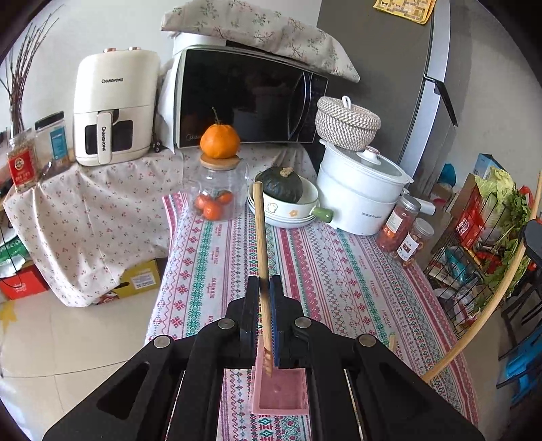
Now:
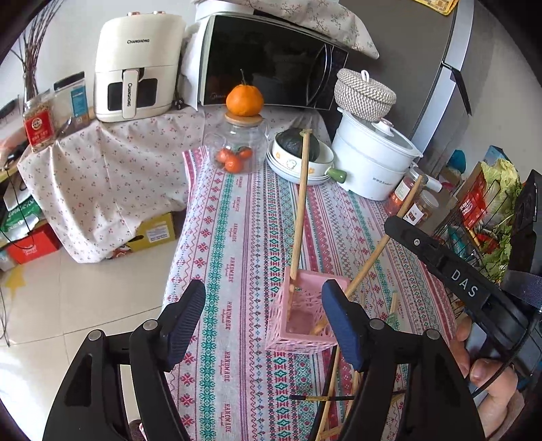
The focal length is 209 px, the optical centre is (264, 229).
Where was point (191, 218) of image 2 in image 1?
[168, 272]
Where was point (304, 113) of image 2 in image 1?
[287, 148]
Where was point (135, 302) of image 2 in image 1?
[124, 349]
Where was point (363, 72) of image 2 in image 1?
[344, 98]
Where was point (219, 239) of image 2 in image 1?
[196, 296]
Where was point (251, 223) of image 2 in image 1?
[231, 276]
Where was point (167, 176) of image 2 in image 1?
[149, 222]
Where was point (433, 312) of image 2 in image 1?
[435, 346]
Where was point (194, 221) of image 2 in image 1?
[171, 276]
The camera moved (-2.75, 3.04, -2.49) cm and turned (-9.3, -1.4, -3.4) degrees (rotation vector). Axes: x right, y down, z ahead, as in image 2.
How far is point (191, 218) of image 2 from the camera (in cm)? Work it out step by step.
In image 1: (168, 272)
Lens distortion: too large to triangulate
Depth by eye ≈ 36.0 cm
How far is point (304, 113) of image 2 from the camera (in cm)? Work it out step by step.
In image 1: (287, 148)
Lens distortion: too large to triangulate
Depth by eye ≈ 63.9 cm
